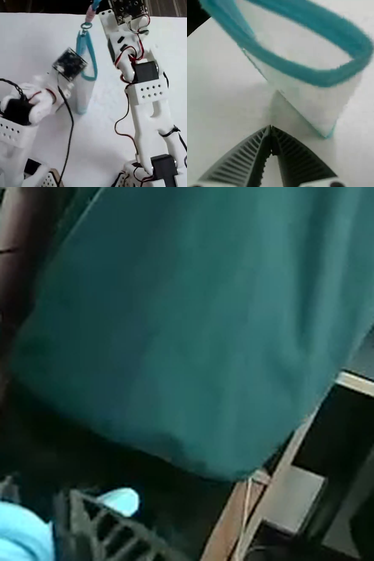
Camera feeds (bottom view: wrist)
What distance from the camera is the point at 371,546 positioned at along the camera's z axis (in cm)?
213.2

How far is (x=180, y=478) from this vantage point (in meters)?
1.101

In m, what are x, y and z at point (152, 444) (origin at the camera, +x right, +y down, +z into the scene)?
(-0.047, 0.095, 1.032)

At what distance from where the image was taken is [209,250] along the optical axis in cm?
92.9

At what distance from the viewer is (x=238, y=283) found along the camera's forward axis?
3.104ft

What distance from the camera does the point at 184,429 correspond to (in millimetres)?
1019

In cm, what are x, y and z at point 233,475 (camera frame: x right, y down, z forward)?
(6.3, 13.8, 105.3)

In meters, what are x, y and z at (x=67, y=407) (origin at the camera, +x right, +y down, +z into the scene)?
(-0.165, 0.046, 1.047)

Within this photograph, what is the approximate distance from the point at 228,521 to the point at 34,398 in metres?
0.388

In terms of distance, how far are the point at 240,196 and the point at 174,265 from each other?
111 millimetres

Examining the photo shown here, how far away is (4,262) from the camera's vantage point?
1206mm

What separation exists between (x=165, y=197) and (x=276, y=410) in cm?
31.3

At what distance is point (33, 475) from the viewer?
1137 mm

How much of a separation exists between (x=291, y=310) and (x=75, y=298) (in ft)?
0.903

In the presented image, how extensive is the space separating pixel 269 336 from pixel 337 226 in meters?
0.150

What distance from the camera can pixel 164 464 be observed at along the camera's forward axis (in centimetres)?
109.0

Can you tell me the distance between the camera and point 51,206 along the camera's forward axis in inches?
48.42

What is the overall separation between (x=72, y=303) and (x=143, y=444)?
21.4cm
